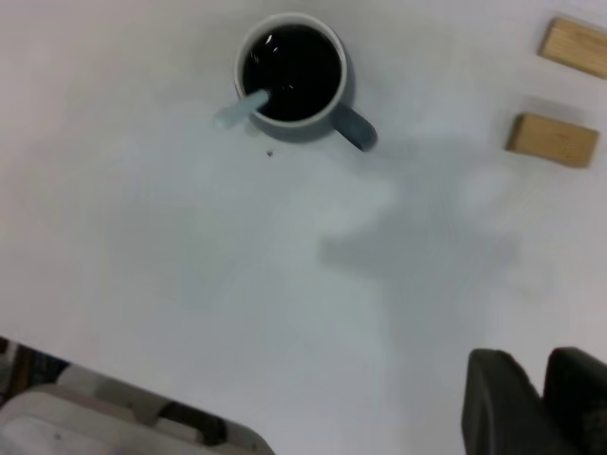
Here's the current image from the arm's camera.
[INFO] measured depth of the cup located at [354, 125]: 41 centimetres
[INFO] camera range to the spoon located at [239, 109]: 42 centimetres
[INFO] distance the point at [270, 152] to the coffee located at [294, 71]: 9 centimetres
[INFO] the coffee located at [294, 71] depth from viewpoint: 44 centimetres
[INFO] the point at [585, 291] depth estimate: 50 centimetres
